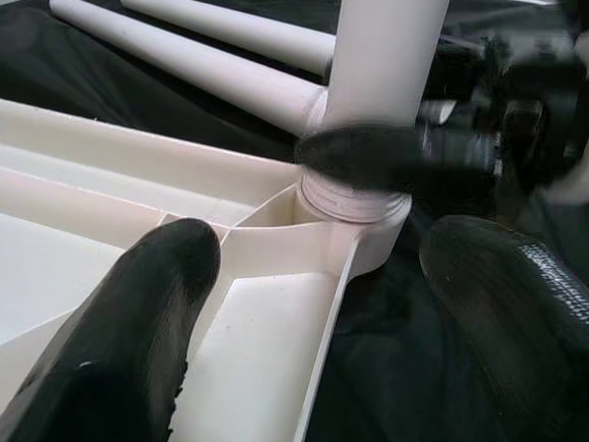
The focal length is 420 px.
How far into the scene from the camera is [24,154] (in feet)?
0.899

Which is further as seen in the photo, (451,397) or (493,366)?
(451,397)

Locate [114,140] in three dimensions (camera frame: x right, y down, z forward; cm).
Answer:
(-11.1, -5.0, 25.1)

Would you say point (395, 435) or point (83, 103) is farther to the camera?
point (83, 103)

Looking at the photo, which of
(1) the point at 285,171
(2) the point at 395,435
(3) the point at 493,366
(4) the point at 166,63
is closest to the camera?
(3) the point at 493,366

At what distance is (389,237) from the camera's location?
208mm

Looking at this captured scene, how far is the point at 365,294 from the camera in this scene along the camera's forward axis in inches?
9.01

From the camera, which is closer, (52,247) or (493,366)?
(493,366)

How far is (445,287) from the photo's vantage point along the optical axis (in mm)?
93

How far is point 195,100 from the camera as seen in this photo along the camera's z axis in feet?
1.196

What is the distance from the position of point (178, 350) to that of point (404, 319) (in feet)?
0.546

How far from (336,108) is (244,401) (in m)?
0.128

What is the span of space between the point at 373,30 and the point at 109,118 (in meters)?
0.283

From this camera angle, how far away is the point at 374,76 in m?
0.162

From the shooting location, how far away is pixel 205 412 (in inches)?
6.22

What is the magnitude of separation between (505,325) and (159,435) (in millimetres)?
61

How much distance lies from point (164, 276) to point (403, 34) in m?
0.132

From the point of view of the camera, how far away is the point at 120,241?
209mm

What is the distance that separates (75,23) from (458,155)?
48.7cm

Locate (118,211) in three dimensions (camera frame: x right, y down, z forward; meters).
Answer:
(-0.090, -0.005, 0.208)

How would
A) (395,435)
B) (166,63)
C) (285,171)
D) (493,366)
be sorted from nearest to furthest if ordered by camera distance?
(493,366) < (395,435) < (285,171) < (166,63)

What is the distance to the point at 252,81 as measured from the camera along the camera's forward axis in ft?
0.970

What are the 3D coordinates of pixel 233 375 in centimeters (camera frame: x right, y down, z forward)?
(-2.5, 6.3, 16.9)
